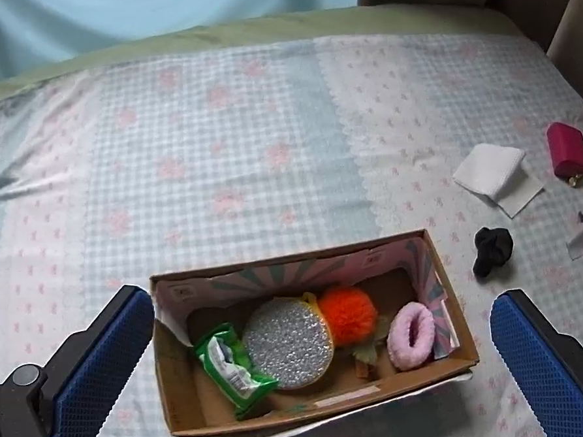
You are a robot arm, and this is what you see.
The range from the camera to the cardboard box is 54.0 centimeters.
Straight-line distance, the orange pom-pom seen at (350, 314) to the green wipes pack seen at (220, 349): 16.0 centimeters.
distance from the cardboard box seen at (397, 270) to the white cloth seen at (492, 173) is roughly 23.6 centimeters
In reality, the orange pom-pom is 5.8 centimeters wide.
